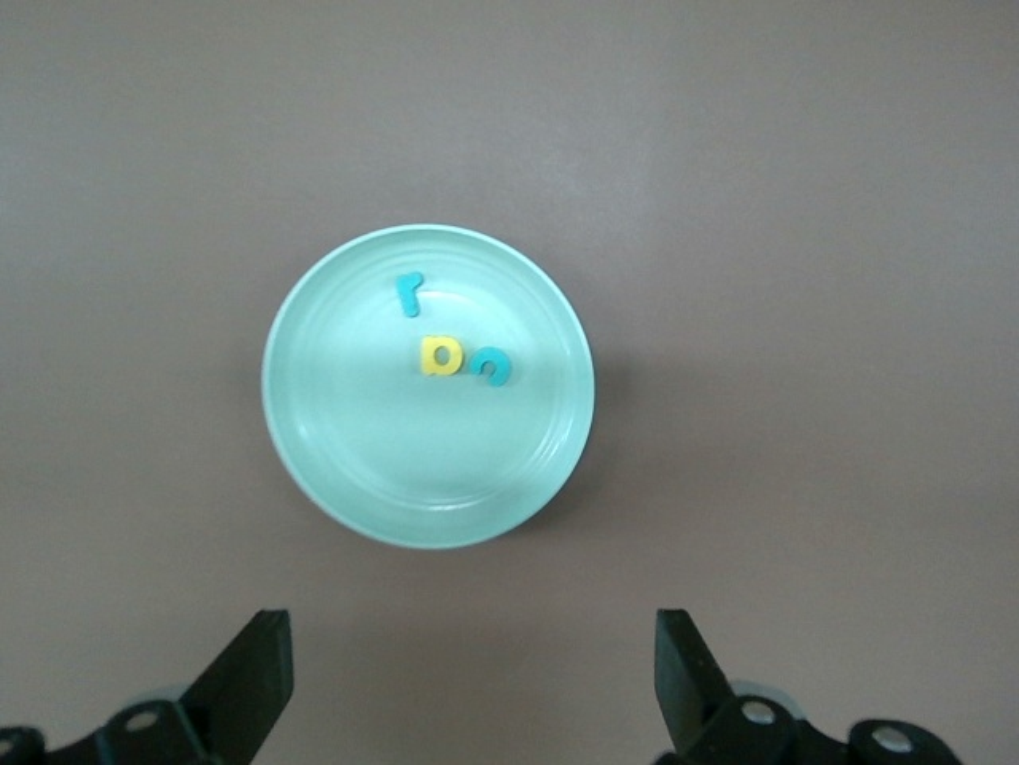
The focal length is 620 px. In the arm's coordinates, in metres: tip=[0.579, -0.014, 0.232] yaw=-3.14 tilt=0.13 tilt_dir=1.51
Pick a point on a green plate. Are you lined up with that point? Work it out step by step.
Green plate: at (430, 462)
Spot straight below the gripper: (500, 408)
Offset right in the picture ≈ -0.046 m
Offset up in the picture ≈ -0.035 m
Picture right, in the arm's axes = (cos(yaw), sin(yaw)) = (cos(-3.14), sin(-3.14)) = (-1.000, -0.002)
Picture up, in the arm's axes = (-sin(yaw), cos(yaw)) = (0.002, -1.000)
Move = offset right * picture right + offset up * picture up = -0.046 * (-1.000, -0.002) + (-0.035) * (0.002, -1.000) = (0.046, 0.035) m
Target = tip + move = (0.579, -0.014) + (0.046, 0.035) = (0.625, 0.021) m
Length of the move = sqrt(0.046^2 + 0.035^2) = 0.058 m
Lined up (within 0.02 m)? 0.058 >= 0.02, so no
